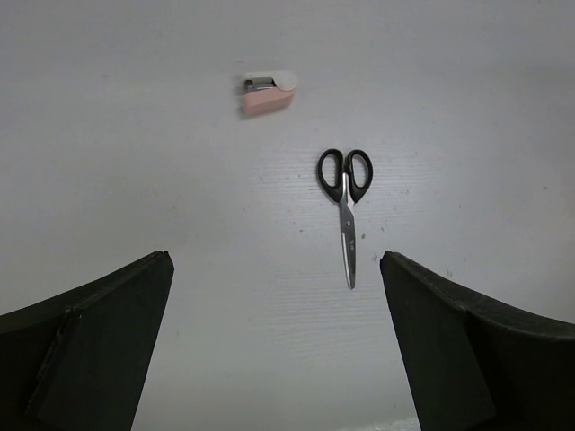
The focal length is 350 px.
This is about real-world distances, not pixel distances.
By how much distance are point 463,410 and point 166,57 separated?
1.437 feet

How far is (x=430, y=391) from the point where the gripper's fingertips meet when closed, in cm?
7.5

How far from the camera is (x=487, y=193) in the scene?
426 mm

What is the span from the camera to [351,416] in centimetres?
34.9

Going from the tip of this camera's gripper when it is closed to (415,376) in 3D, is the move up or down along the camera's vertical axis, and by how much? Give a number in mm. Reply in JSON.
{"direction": "down", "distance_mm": 35}

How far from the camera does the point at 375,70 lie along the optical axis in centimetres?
44.1

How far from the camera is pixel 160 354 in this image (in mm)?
337

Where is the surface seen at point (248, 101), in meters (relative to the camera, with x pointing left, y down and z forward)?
(0.045, -0.131, 0.384)

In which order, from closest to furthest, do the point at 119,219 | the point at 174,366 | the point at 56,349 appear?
1. the point at 56,349
2. the point at 174,366
3. the point at 119,219

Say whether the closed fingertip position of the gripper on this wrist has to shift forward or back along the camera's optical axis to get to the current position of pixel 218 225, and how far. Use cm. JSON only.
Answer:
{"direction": "forward", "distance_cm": 22.2}

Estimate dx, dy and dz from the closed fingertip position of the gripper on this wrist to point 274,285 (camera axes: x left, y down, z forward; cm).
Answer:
(1.0, 5.1, 21.7)

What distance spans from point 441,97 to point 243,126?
25.6 cm

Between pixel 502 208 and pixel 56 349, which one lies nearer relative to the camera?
pixel 56 349

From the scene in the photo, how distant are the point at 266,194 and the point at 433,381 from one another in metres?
0.30

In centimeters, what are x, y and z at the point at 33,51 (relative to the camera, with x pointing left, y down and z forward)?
(28.2, -18.6, 38.3)

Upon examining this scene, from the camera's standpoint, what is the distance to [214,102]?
40.1cm

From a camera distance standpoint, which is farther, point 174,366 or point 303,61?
point 303,61

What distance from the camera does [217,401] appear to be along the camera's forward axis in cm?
33.5

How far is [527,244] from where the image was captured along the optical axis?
0.42 m

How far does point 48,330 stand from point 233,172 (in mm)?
320

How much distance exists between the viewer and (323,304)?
14.53 inches

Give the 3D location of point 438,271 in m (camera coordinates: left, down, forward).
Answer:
(-0.168, 0.057, 0.395)

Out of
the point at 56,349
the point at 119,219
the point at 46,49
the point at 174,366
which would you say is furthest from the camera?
the point at 46,49

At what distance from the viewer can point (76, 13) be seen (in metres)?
0.40

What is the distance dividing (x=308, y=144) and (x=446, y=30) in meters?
0.26

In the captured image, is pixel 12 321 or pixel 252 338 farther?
pixel 252 338

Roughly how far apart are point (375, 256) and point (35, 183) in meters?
0.36
